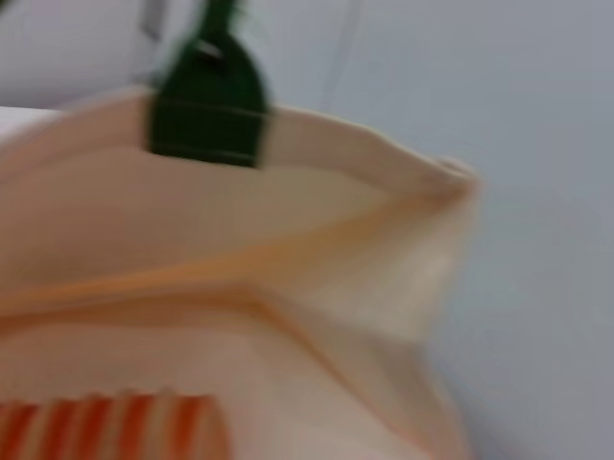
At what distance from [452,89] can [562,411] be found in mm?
234

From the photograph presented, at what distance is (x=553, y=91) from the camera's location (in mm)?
362

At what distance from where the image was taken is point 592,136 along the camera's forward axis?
1.121 feet

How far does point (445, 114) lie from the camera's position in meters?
0.433

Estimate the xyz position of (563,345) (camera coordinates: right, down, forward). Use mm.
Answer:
(158, 72, 371)

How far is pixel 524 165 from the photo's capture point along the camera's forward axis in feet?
1.232

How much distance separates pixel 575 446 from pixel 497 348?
75 mm

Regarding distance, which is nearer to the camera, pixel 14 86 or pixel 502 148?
pixel 502 148

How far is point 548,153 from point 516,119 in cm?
3.3

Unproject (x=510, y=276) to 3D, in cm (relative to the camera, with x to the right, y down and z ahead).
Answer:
(13.2, 3.0, 39.0)

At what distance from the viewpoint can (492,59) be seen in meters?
0.400

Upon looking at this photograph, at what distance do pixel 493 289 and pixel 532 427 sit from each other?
9.4 centimetres

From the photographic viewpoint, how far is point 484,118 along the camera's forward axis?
40.1 centimetres

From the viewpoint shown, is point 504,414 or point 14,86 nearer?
point 504,414

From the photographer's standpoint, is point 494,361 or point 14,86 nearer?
point 494,361

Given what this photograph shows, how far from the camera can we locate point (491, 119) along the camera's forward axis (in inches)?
15.58

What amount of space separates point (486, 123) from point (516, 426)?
0.682 ft

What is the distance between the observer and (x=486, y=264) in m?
0.402

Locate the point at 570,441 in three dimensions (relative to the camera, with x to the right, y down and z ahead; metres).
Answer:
(0.164, 0.134, 0.375)

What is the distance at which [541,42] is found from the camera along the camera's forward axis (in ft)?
1.214
